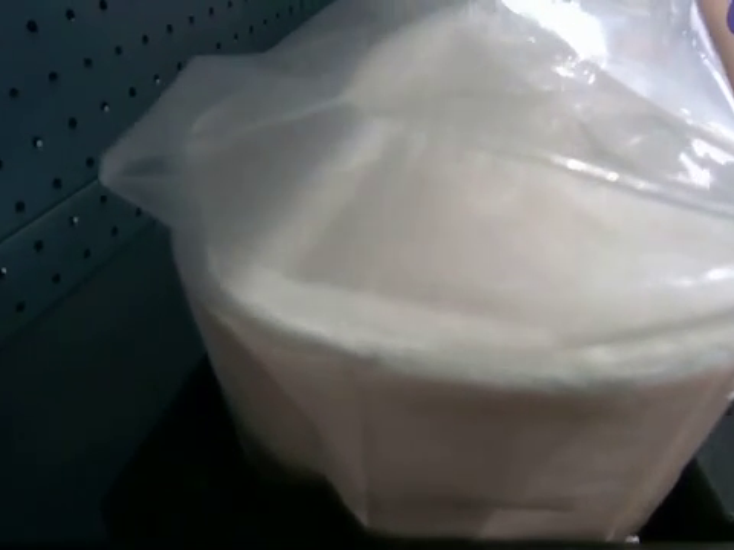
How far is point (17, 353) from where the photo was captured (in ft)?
0.92

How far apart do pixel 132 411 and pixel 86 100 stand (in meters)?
0.18

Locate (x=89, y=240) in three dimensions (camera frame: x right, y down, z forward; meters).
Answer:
(-0.172, -0.021, 0.324)

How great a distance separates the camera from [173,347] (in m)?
0.29

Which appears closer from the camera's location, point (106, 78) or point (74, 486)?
point (74, 486)

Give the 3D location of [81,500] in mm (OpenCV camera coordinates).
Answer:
(-127, 101, 230)

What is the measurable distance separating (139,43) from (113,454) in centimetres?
25.2

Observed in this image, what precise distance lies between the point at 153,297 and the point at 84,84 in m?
0.13

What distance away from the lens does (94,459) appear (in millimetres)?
244

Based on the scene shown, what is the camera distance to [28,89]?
0.884 ft

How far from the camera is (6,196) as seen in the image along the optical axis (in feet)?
0.88

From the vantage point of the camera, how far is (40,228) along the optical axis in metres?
0.29

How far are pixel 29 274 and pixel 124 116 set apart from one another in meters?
0.11

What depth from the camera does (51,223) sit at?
29.6cm

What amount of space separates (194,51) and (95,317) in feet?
0.68

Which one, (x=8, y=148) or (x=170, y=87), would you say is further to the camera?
(x=170, y=87)

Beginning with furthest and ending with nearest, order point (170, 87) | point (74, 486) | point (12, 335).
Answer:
point (170, 87)
point (12, 335)
point (74, 486)

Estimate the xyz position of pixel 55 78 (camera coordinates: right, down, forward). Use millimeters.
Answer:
(-168, -107, 284)

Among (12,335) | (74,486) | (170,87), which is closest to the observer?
(74,486)

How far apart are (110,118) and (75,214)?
0.06 meters

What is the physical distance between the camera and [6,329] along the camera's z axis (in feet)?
0.93

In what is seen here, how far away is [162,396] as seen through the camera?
27.0cm
